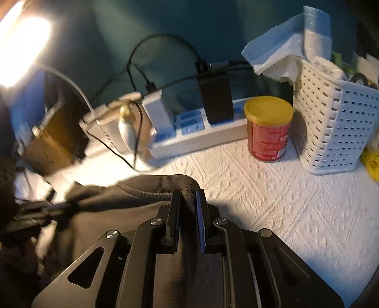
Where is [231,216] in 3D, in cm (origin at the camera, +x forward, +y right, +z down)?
(13.1, 4.2, 6.0)

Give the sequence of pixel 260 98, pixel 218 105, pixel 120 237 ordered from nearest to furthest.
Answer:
pixel 120 237 → pixel 260 98 → pixel 218 105

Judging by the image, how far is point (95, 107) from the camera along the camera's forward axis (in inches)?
11.44

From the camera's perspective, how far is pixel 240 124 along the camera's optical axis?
0.178 m

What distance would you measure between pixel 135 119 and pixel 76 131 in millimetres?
266

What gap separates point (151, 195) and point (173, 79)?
0.496 feet

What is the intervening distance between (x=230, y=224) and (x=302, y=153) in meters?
0.129

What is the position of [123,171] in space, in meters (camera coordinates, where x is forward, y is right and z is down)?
(0.221, -0.106, 0.027)

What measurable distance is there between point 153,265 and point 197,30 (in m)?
0.208

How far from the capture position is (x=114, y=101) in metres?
0.251

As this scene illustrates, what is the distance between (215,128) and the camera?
0.188 m

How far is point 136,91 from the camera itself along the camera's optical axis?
245 millimetres

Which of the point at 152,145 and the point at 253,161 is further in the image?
the point at 152,145

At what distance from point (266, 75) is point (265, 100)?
0.030m

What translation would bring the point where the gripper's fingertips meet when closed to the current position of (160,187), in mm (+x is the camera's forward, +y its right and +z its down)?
(7, -28, -5)

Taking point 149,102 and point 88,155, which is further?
point 88,155

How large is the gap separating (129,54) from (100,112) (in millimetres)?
156

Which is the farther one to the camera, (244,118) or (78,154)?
(78,154)

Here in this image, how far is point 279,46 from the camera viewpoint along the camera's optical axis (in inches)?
3.65

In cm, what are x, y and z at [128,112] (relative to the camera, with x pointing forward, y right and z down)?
(17.2, -7.8, -5.4)

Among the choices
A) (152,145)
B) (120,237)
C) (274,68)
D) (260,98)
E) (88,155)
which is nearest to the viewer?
(120,237)

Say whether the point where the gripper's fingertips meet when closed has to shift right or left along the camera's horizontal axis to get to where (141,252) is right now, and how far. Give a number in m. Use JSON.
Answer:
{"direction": "left", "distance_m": 0.022}

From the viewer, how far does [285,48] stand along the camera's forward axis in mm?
90

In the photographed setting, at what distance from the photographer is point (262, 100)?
0.142 m

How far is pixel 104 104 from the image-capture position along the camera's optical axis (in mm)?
287

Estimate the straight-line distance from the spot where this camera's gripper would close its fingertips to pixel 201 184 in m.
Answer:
0.039

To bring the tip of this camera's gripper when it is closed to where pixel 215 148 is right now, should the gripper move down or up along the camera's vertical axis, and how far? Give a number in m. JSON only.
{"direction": "up", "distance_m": 0.045}
